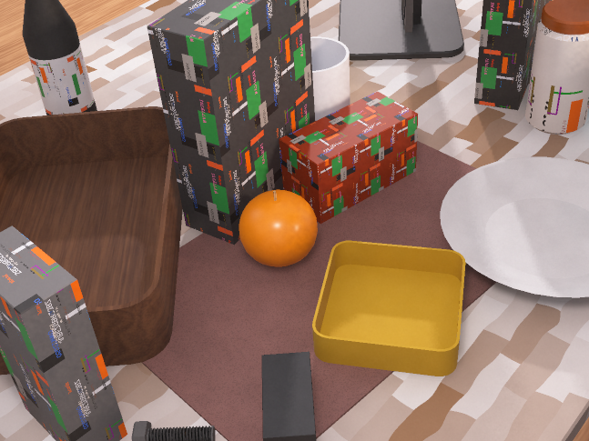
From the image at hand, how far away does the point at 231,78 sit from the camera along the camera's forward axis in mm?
725

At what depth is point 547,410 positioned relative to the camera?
64.7 cm

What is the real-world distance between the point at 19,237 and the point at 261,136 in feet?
0.955

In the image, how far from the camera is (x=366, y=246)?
764mm

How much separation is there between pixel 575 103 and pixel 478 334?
0.334 metres

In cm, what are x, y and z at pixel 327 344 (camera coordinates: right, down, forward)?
(2.7, 10.3, 67.9)

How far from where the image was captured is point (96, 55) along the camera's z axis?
1.162 m

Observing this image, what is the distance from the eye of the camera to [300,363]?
65.9 cm

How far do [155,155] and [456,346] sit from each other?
0.444 metres

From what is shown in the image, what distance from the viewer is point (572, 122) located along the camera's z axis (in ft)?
3.014

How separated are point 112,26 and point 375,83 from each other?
0.437 metres

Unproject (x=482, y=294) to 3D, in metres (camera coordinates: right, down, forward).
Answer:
(0.173, 0.068, 0.749)

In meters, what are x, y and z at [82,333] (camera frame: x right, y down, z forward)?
(-0.148, 0.079, 0.567)

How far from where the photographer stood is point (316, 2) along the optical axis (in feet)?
4.090

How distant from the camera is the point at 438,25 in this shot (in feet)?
3.742

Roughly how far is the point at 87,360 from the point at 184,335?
155 millimetres

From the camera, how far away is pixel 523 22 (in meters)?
0.908

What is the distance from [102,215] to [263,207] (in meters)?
0.209
